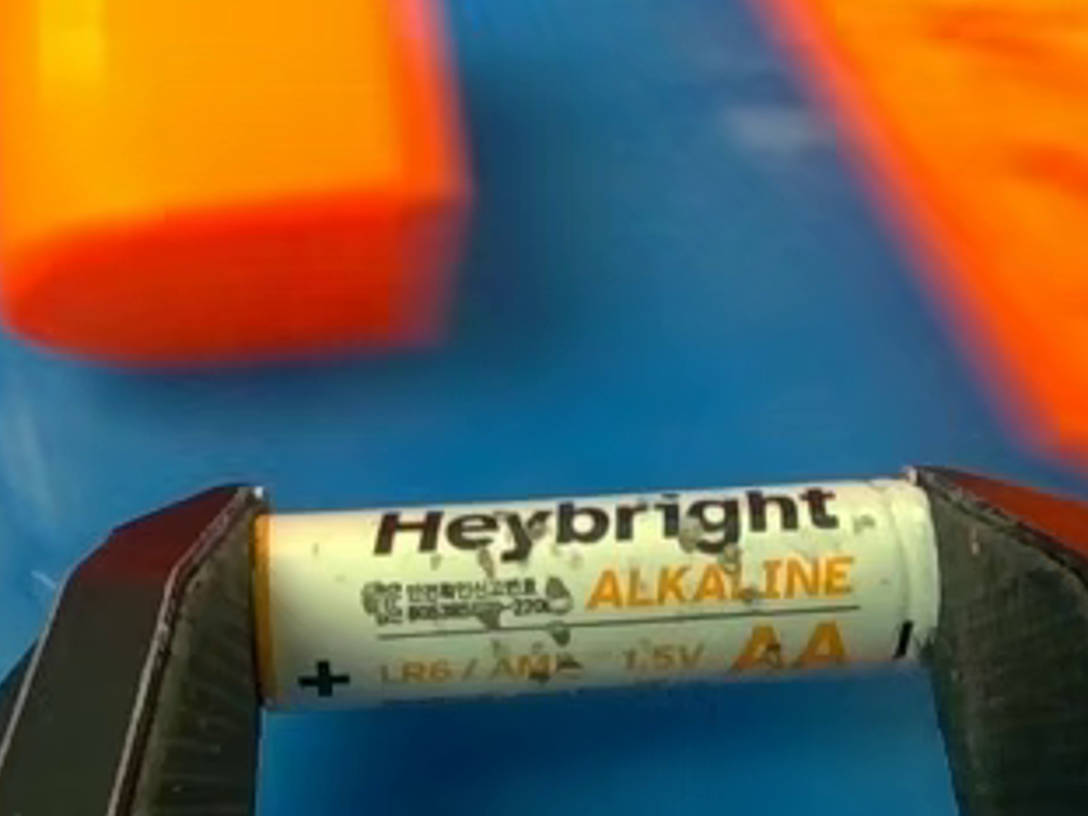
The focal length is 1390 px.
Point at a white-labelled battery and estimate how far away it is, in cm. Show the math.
Position in the image: (680, 586)
Edges: (261, 613), (935, 568)
Size in the image = √((935 − 261)² + (613 − 568)²) = 676 px
True size ≈ 4.6 cm
Distance from the camera = focal length × true size ÷ size in the image = 1390 × 4.6 ÷ 676 = 9.5 cm
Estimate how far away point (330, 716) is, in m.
0.112
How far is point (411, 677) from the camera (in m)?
0.096
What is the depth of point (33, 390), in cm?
12.7
